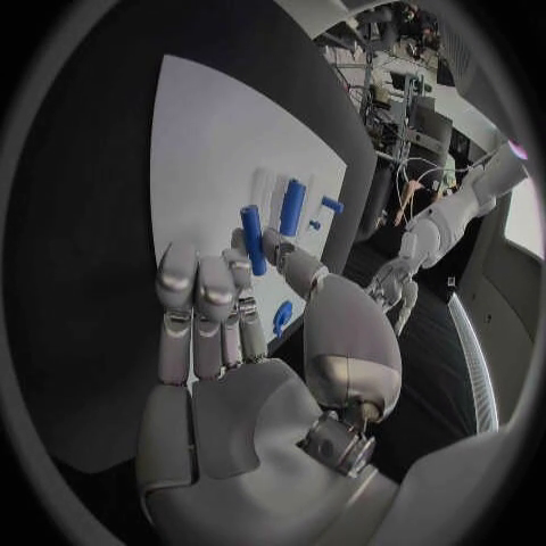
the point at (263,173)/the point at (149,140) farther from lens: point at (263,173)
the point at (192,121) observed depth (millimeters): 90
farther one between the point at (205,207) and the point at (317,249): point at (317,249)
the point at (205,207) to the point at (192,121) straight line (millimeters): 64
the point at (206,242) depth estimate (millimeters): 150
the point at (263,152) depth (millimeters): 150
